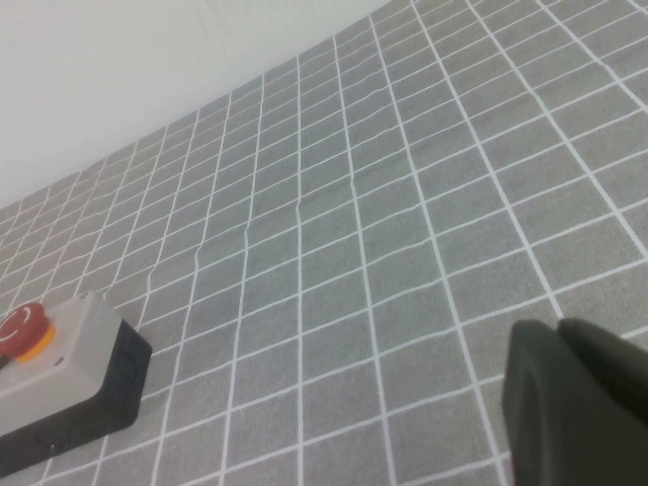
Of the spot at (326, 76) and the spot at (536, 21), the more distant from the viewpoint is the spot at (326, 76).
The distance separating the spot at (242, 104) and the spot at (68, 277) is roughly 0.267 m.
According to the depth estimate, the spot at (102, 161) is 0.798 m from the camera.
